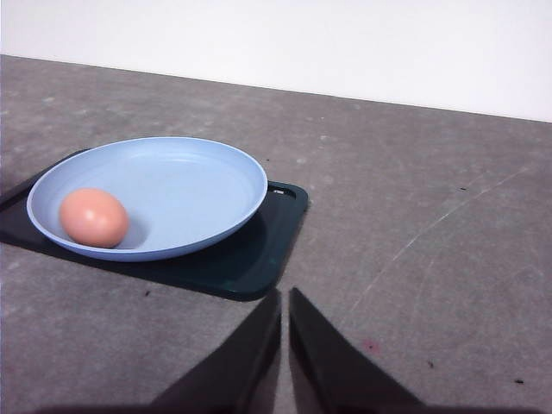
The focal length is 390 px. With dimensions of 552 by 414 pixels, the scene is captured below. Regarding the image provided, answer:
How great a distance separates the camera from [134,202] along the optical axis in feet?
1.19

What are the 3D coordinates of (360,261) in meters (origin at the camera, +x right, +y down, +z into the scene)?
(0.064, 0.046, 0.323)

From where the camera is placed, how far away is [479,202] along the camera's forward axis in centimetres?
41.7

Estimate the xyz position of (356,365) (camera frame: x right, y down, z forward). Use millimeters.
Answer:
(15, 32, 78)

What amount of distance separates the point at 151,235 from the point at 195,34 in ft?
1.66

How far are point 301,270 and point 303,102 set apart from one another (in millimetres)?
425

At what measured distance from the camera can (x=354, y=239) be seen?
13.69 inches

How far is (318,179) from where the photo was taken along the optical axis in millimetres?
438

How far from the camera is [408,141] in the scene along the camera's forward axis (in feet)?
1.80

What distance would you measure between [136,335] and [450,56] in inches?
24.43

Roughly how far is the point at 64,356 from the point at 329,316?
0.17 m

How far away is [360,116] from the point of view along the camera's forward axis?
0.62 meters

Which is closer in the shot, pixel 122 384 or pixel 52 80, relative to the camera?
pixel 122 384

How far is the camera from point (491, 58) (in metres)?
0.62

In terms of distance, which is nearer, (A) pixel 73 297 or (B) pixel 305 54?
(A) pixel 73 297

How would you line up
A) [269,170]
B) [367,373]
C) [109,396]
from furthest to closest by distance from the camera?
[269,170]
[109,396]
[367,373]

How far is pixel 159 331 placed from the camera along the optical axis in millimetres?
252

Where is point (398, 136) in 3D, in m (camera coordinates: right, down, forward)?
(0.164, -0.099, 0.560)

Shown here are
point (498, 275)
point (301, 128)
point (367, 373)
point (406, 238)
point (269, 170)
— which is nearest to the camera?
point (367, 373)

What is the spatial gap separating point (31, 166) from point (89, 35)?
441 millimetres

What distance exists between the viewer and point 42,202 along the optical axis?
0.33 m

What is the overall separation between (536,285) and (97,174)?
0.40 meters

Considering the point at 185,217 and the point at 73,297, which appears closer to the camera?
the point at 73,297
